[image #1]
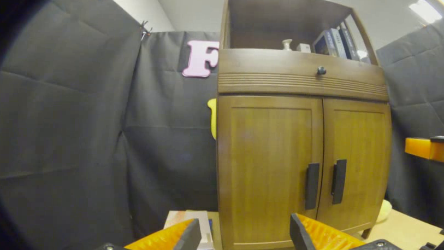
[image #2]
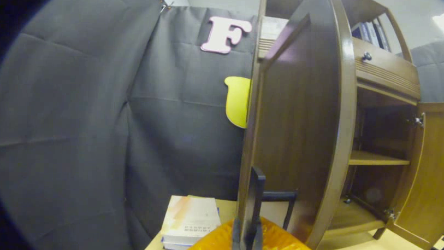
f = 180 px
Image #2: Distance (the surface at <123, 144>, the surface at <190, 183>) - 19 cm
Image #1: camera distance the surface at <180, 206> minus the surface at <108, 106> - 6 cm
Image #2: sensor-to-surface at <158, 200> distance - 39 cm
